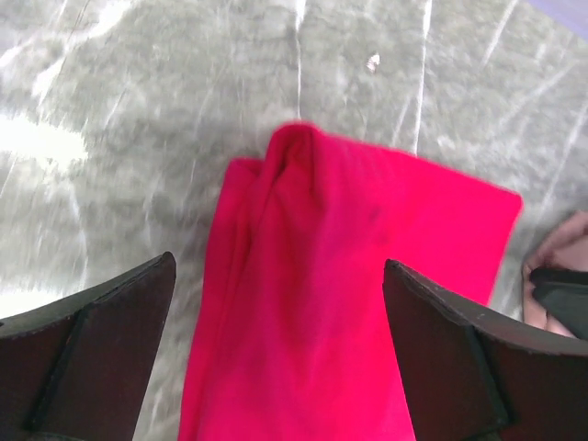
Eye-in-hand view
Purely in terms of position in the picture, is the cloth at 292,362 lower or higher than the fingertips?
Lower
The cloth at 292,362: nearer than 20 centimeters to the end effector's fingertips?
Yes
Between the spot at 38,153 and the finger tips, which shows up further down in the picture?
The finger tips
